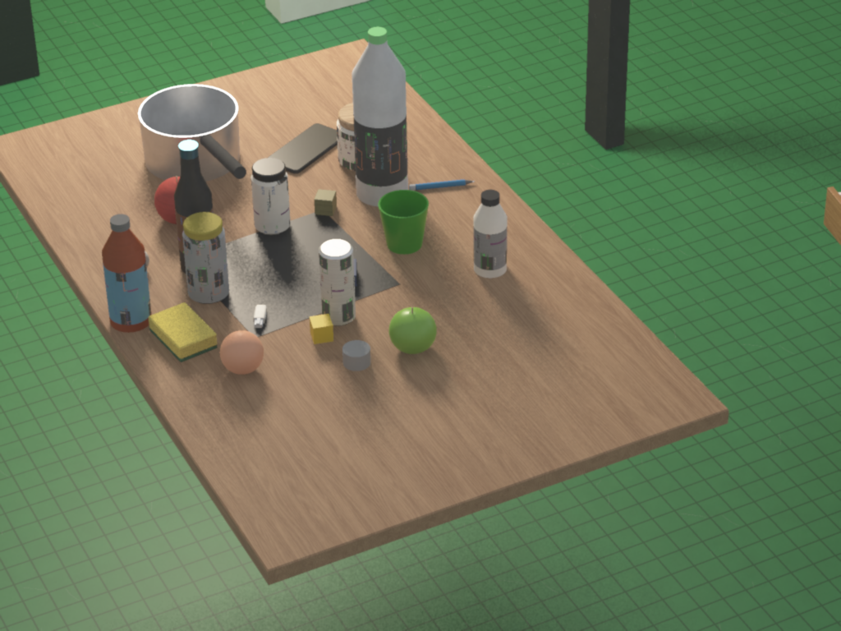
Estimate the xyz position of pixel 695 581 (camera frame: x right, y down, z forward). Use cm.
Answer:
(50.5, 48.8, 431.5)

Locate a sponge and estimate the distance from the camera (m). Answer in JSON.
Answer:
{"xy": [182, 332], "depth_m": 3.620}

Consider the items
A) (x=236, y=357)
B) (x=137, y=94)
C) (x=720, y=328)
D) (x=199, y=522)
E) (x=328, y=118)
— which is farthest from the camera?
(x=137, y=94)

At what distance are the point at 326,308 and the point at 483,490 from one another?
46.4 centimetres

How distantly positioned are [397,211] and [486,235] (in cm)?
19.5

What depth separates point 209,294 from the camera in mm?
3707

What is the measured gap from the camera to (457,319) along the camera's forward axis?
3.684 meters

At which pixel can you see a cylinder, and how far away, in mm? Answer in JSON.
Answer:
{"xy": [356, 355], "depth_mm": 3570}

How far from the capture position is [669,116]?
5607mm

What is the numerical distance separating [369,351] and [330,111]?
741mm

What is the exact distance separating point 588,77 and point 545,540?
1.439m

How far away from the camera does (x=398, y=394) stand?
353.4cm

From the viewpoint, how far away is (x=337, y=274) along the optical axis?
11.838ft

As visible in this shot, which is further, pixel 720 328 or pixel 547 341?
pixel 720 328

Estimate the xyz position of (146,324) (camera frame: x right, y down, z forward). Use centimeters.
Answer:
(-42.9, 1.4, 367.7)

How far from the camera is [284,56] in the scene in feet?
19.231

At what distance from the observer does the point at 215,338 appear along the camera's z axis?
3621 mm

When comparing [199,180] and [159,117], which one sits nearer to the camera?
[199,180]

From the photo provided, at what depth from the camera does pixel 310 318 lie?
364.0 cm
